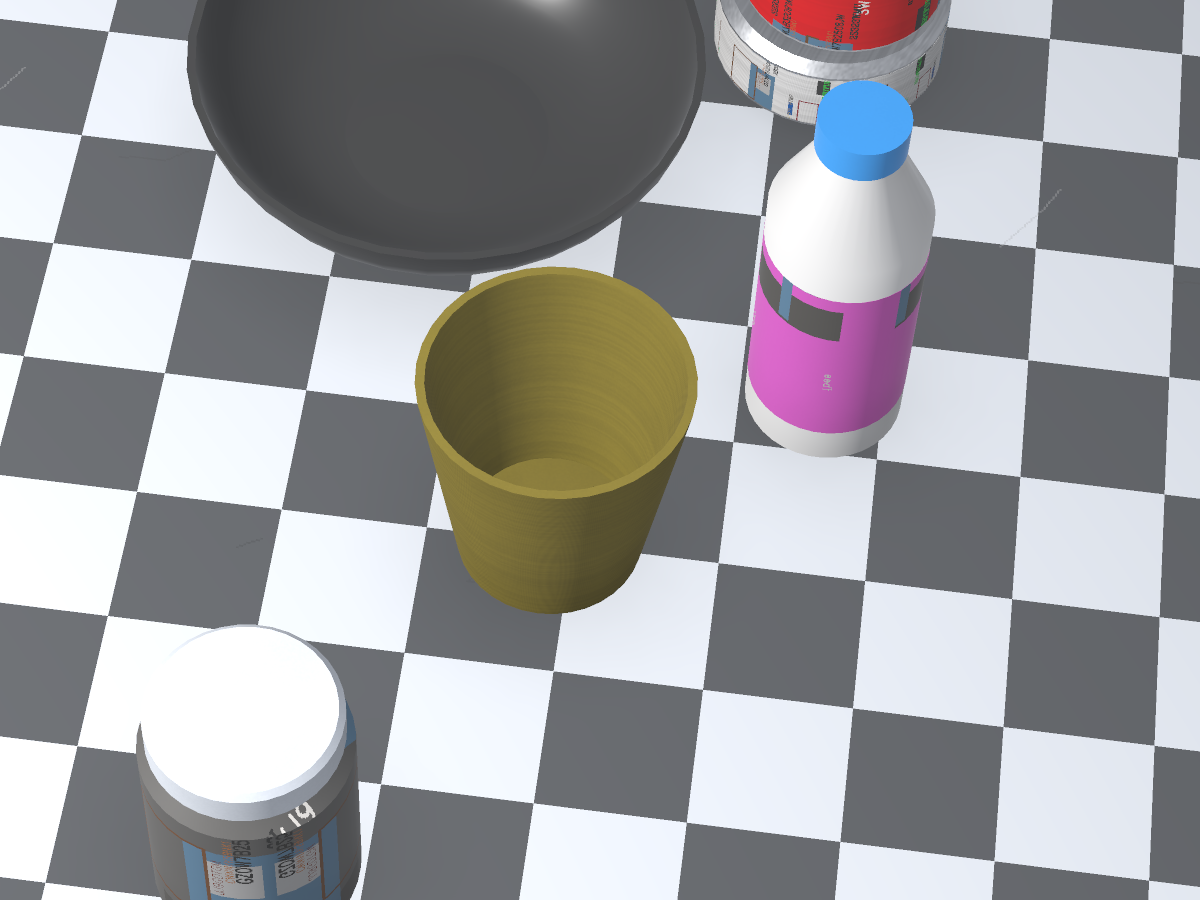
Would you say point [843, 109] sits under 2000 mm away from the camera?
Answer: Yes.
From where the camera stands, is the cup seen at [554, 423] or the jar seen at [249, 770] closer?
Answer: The jar.
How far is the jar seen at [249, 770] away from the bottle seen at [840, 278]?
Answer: 254 mm.
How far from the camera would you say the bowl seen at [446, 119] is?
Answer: 1287 mm.
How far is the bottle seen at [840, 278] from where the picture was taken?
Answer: 1130 mm.
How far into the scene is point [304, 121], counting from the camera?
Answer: 1281 mm.
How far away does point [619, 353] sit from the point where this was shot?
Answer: 1159 mm.
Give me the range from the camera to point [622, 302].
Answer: 1143 mm.
